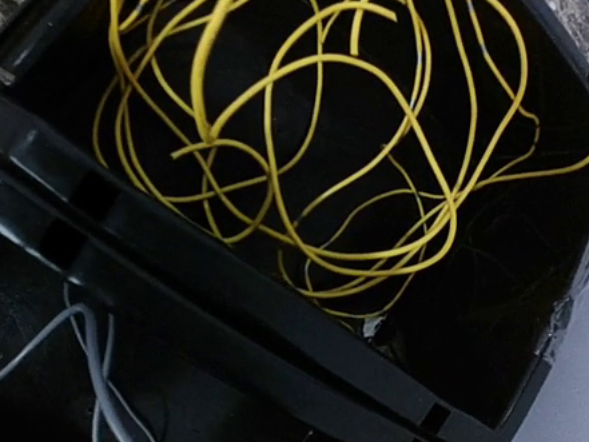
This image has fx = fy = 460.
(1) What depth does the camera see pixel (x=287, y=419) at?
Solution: about 6.5 in
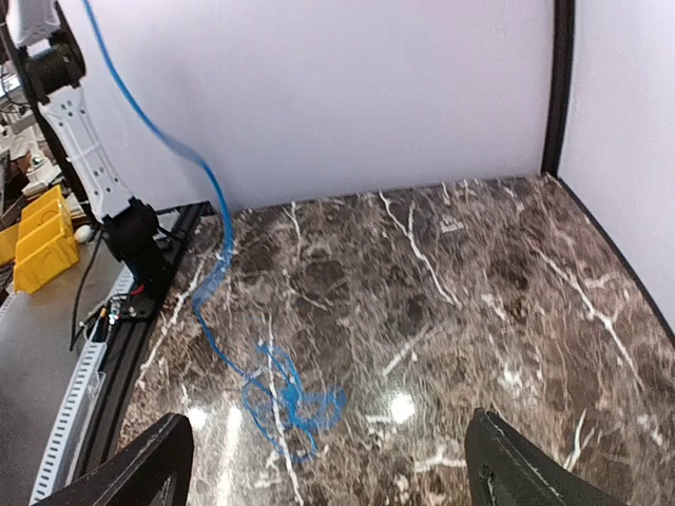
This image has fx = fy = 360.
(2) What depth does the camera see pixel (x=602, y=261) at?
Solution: about 16.8 in
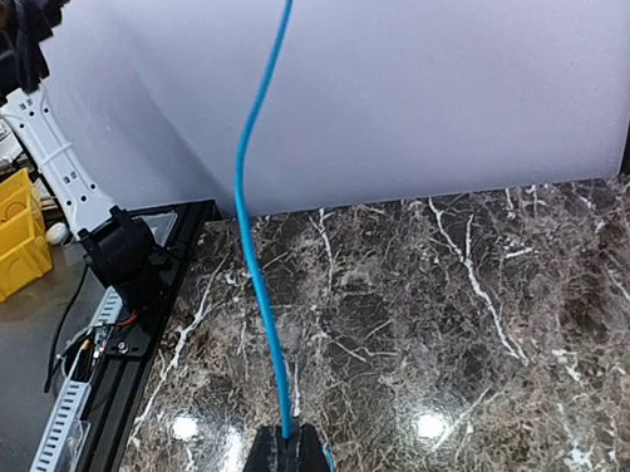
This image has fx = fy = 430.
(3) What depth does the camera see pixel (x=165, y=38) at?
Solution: about 20.7 in
